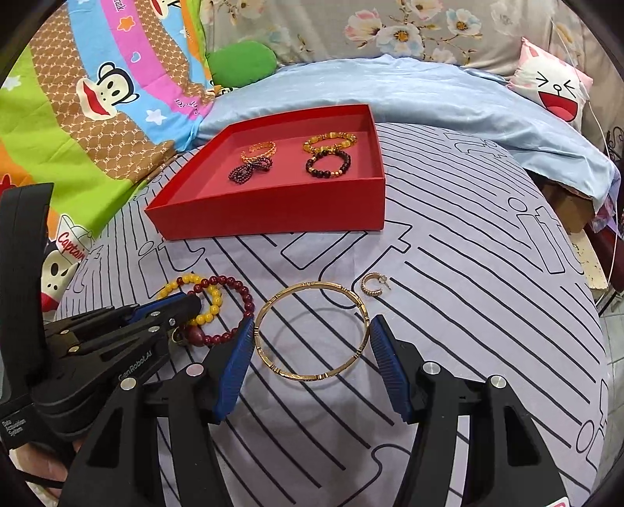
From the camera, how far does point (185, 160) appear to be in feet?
1.409

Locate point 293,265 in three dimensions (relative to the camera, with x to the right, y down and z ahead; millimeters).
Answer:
(-16, 2, 192)

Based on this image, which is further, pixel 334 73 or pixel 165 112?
pixel 334 73

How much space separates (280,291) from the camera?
17.8 centimetres

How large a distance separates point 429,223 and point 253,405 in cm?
19.7

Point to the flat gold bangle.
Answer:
[312,287]

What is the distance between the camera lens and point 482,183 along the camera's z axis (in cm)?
21.8

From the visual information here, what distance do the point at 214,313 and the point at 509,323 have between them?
21.9 cm

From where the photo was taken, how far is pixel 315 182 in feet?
0.545

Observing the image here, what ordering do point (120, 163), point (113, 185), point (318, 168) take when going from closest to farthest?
point (318, 168)
point (113, 185)
point (120, 163)

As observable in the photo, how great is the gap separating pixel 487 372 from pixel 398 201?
0.556 feet

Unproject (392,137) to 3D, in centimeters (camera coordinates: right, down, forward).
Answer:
(11.9, -18.9, 31.6)

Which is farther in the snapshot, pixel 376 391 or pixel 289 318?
pixel 289 318

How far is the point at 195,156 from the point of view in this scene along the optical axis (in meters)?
0.284

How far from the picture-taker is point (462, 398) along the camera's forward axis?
6.1 centimetres

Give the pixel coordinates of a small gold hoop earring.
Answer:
[371, 287]

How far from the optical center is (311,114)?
33.0 centimetres

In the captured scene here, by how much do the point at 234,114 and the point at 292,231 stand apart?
433mm

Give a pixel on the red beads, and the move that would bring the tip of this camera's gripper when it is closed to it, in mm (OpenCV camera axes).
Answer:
(246, 300), offset (-51, -8, 46)

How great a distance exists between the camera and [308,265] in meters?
0.189
